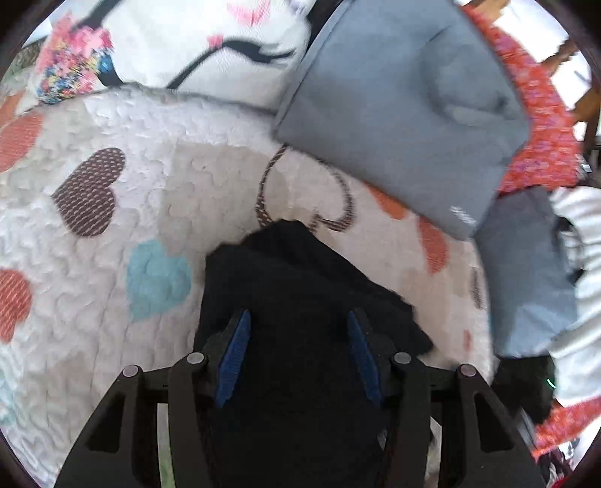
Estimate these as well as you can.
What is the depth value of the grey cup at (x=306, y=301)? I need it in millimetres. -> Not in view.
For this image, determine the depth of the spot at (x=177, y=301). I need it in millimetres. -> 139 millimeters.
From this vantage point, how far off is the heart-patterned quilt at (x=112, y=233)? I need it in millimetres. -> 128 millimeters.
